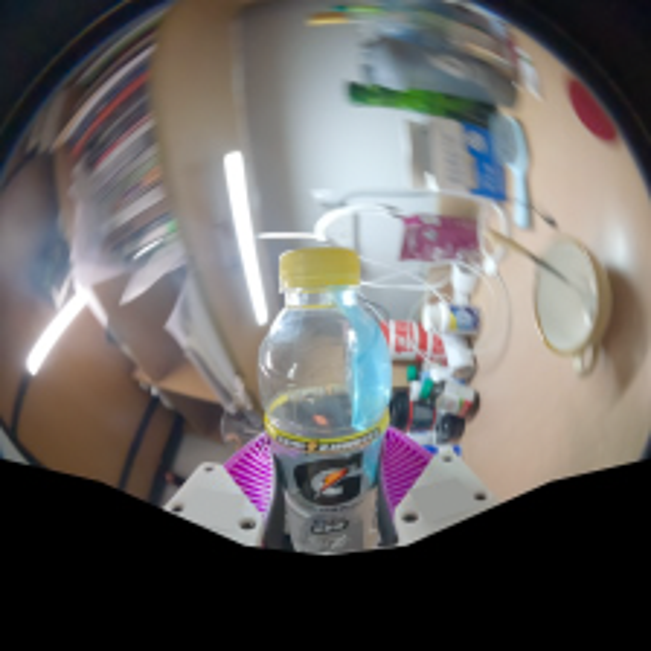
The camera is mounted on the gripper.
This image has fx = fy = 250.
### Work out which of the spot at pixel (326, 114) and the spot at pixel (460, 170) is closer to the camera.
the spot at pixel (460, 170)

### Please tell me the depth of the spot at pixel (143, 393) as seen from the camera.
29.4 inches

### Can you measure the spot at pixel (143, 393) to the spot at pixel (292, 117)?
40.1 inches

